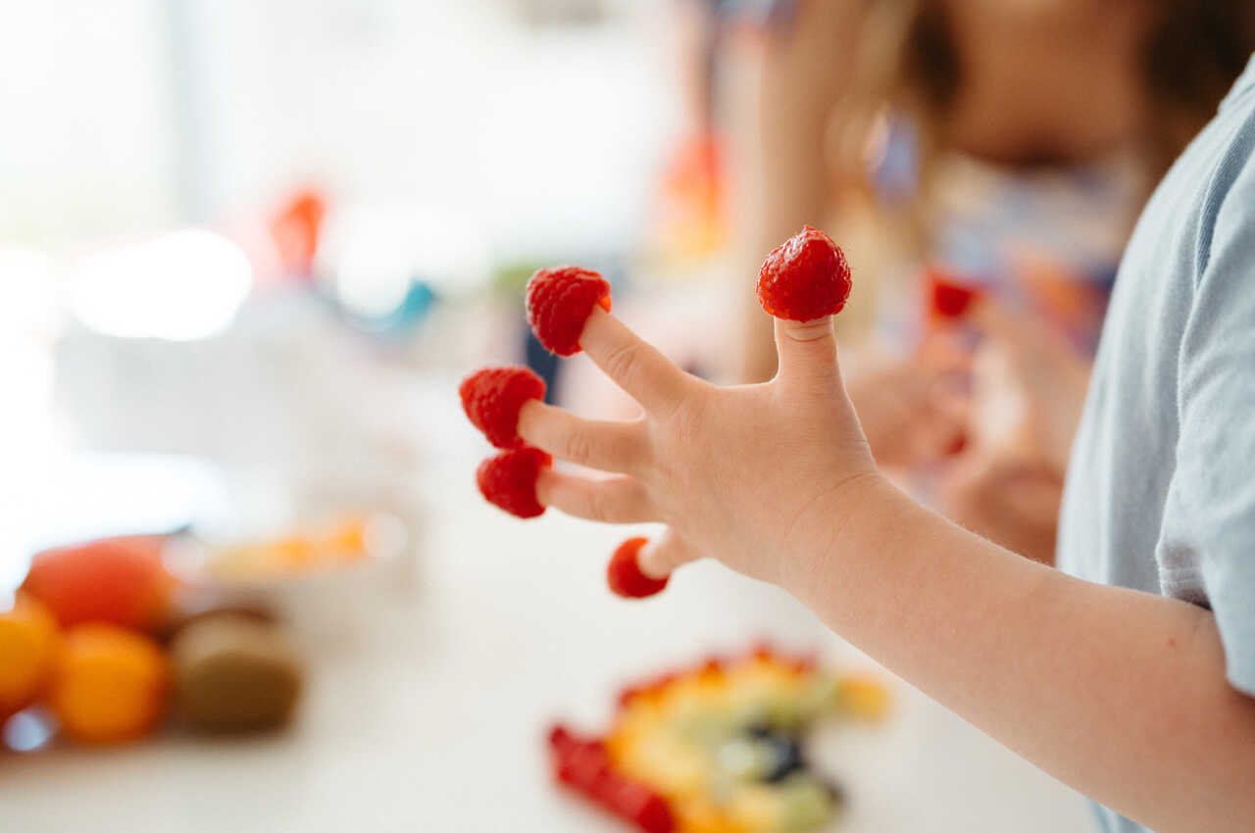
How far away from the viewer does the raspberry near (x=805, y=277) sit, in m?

Looks like 0.383 meters.

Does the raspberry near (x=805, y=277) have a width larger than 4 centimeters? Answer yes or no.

No.

